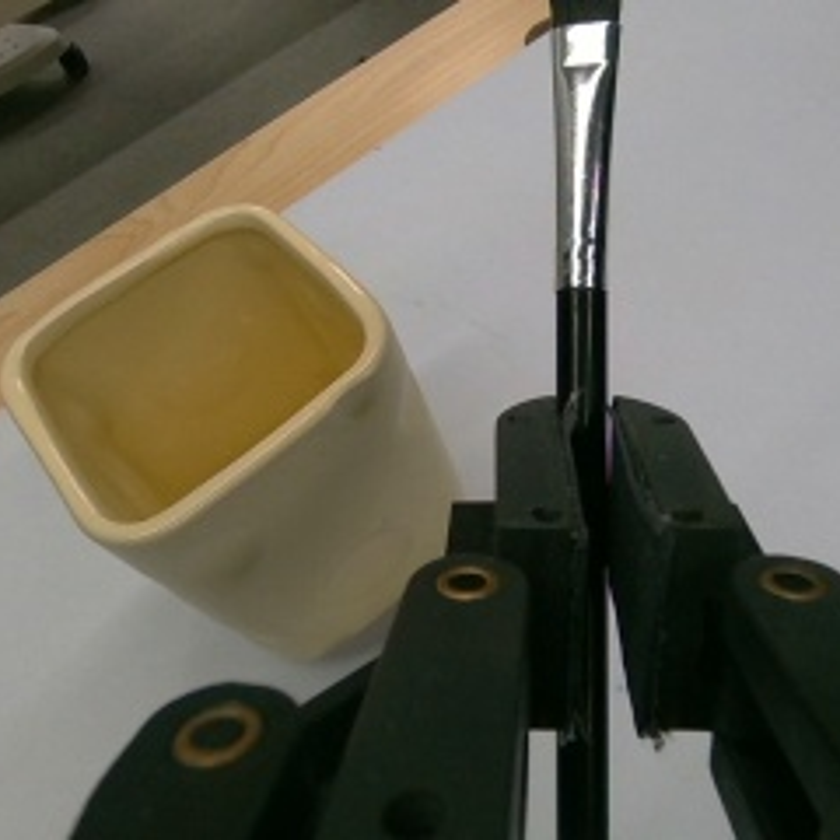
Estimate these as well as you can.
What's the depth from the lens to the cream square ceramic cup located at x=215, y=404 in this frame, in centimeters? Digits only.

24.8

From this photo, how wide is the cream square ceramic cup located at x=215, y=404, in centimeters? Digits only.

7.6

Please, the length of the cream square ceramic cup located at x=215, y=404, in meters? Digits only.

0.127

